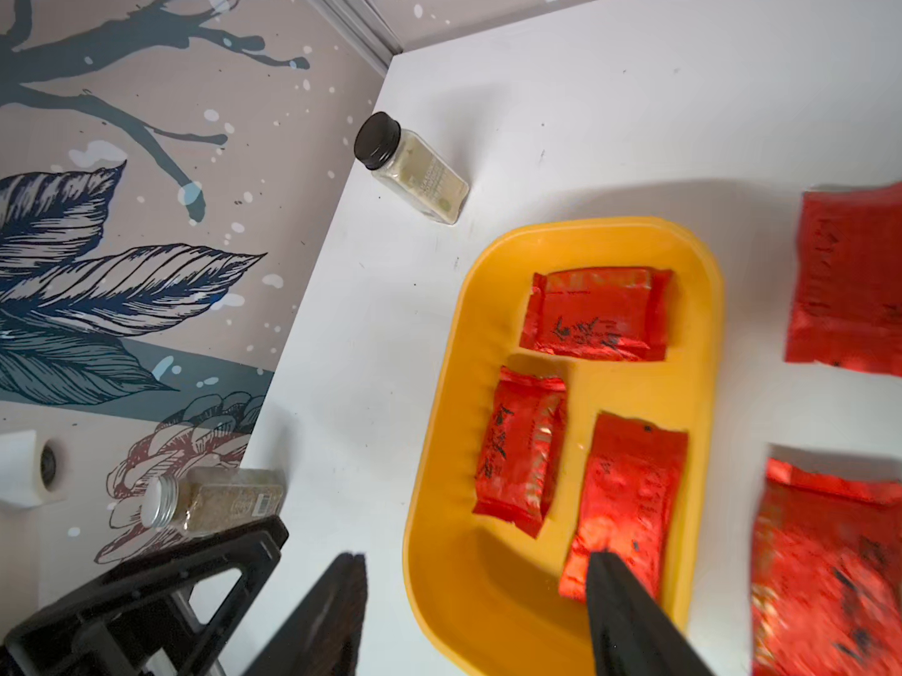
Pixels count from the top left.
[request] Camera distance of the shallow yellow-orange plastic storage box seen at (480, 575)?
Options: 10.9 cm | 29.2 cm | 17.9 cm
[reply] 29.2 cm
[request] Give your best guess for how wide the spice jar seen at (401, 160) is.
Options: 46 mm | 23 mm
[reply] 46 mm
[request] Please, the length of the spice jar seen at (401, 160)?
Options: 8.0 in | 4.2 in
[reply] 4.2 in
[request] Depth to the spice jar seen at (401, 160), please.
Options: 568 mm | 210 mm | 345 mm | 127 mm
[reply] 345 mm
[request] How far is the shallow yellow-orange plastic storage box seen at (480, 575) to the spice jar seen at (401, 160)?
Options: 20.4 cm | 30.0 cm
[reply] 30.0 cm
